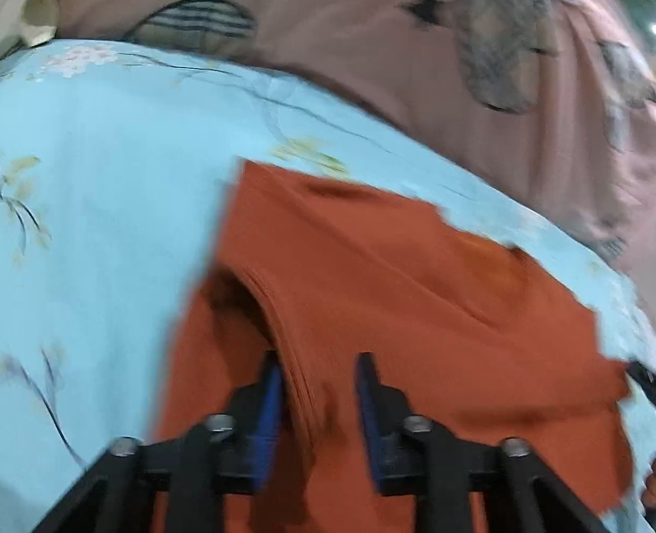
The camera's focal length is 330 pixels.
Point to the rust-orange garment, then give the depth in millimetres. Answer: (x=380, y=291), 204 millimeters
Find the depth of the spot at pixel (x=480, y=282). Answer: about 268 millimeters
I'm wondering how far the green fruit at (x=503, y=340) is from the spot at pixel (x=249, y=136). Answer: green fruit not visible
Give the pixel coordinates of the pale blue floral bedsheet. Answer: (x=61, y=238)
